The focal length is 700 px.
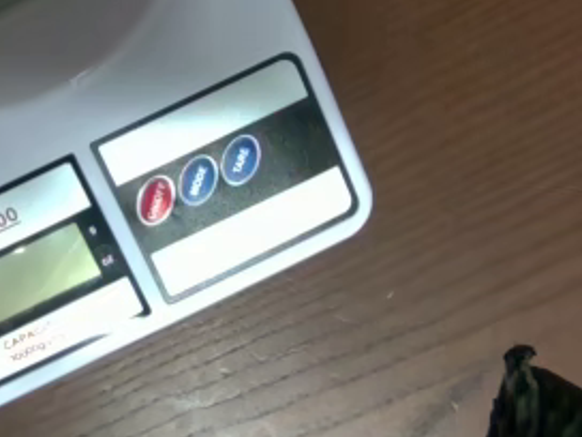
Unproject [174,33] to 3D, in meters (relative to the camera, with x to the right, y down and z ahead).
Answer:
(-0.034, -0.054, 0.199)

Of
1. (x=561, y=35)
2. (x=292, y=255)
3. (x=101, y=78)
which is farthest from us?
(x=561, y=35)

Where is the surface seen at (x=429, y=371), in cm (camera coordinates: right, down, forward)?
(4.5, 5.2, 25.3)

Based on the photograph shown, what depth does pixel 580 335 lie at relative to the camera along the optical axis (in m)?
0.264

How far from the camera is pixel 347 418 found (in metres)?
0.249

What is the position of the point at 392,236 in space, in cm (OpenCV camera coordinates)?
(3.3, 0.6, 24.5)

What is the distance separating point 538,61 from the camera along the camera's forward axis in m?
0.249

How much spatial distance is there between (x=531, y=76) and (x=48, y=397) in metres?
0.196

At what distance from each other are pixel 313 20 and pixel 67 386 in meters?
0.146

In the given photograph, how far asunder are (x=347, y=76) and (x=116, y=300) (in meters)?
0.106

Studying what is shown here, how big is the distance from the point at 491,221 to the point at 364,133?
5.3 cm

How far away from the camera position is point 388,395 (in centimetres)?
25.1

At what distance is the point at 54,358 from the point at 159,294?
3.8 cm

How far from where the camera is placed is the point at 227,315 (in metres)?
0.236

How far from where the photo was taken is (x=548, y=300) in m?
0.260

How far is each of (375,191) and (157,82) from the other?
0.278 feet

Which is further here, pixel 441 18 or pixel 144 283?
pixel 441 18

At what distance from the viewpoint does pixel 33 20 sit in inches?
6.46

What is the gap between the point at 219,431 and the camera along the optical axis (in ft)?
0.786

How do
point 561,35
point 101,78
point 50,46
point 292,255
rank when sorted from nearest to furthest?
point 50,46
point 101,78
point 292,255
point 561,35

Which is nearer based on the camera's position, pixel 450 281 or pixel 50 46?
pixel 50 46

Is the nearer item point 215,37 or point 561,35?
point 215,37

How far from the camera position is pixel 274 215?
21.8 centimetres
